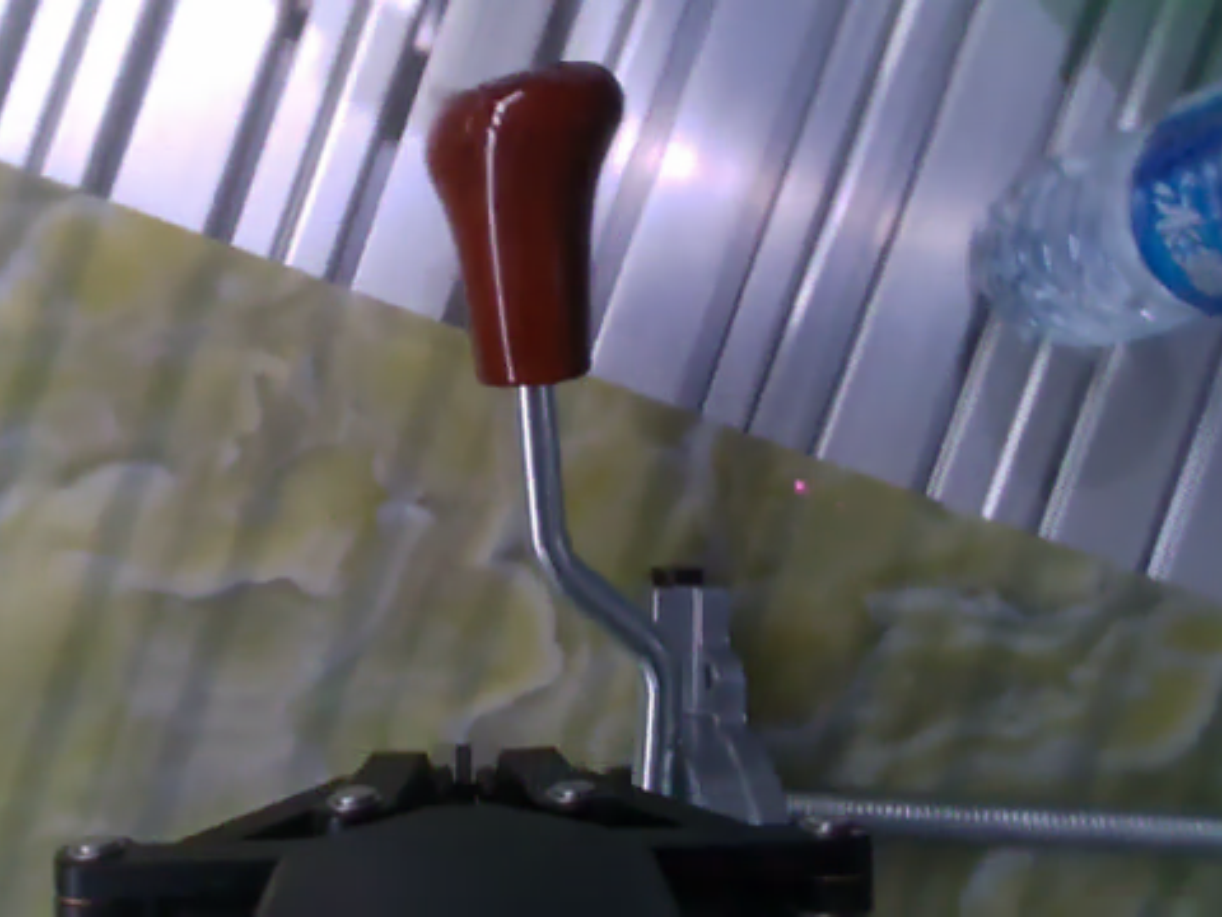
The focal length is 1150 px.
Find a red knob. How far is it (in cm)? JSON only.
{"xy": [520, 136], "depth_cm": 25.4}
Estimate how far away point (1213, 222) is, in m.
0.25
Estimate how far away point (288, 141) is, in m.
0.36
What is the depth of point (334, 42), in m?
0.36
